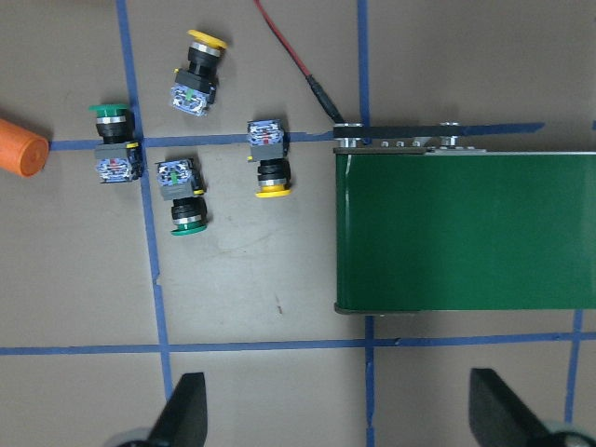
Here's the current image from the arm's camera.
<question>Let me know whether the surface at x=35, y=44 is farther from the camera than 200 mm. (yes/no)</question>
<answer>yes</answer>
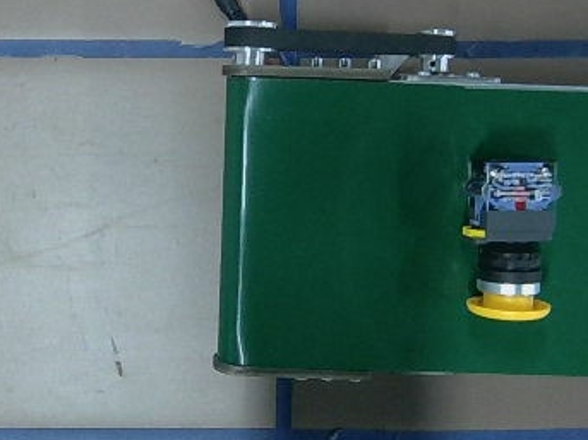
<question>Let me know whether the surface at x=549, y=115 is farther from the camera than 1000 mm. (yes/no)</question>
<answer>no</answer>
